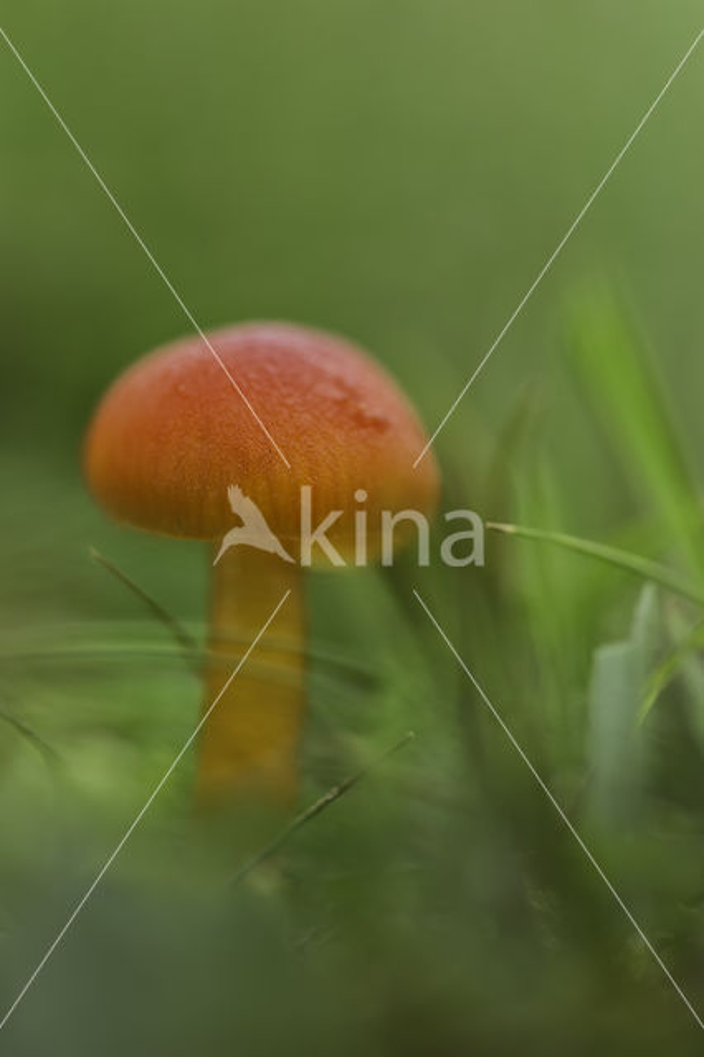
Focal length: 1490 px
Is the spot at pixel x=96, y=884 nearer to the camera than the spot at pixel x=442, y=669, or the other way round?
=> spot at pixel x=96, y=884
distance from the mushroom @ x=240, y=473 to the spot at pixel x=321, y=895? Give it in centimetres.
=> 3.2
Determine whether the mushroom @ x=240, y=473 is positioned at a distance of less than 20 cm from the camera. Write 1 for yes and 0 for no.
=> 1
